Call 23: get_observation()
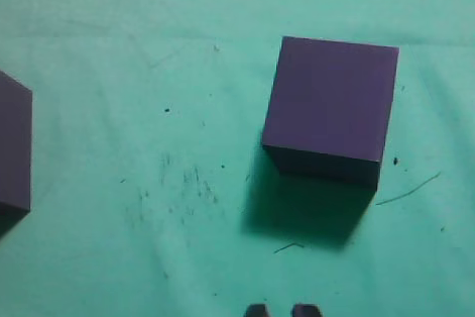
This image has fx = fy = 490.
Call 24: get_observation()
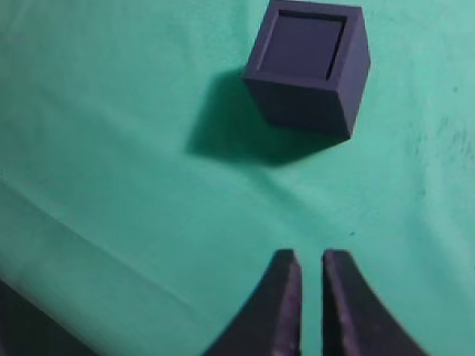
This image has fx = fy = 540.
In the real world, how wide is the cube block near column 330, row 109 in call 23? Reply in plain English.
It measures about 0.057 m.
